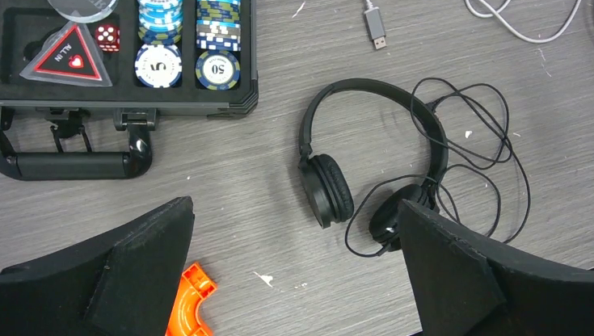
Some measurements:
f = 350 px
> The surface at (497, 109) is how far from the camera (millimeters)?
414 mm.
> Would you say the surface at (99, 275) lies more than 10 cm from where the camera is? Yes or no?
No.
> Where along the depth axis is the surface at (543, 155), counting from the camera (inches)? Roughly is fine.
16 in.
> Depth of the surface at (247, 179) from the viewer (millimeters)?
360 mm.
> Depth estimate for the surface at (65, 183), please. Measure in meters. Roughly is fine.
0.33 m.
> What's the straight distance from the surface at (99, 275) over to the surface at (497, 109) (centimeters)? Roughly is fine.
45 cm.
